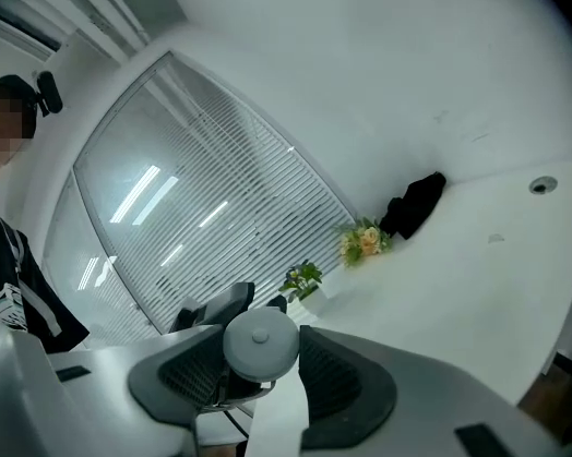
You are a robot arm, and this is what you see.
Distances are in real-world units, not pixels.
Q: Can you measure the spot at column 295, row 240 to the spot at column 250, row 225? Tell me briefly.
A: My estimate is 191 mm.
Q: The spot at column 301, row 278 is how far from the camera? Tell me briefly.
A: Maybe 412 mm.
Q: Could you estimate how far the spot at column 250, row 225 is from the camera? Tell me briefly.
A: It's about 660 mm away.
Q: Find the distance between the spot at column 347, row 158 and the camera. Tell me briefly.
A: The depth is 628 mm.
